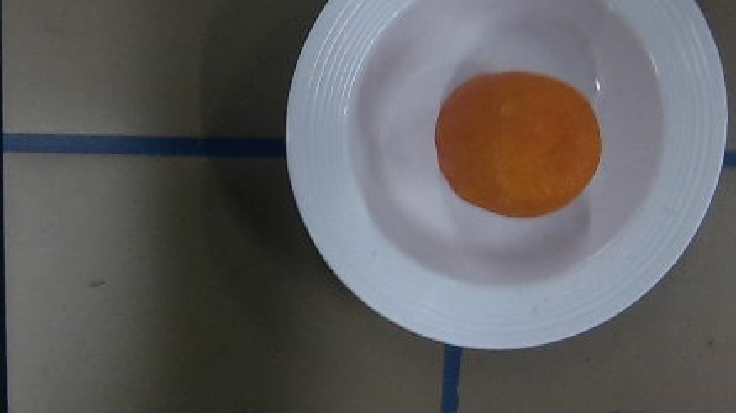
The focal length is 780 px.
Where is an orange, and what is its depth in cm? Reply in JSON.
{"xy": [516, 130], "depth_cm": 33.9}
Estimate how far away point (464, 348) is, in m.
0.43
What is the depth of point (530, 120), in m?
0.34
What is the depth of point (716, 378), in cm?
45.1
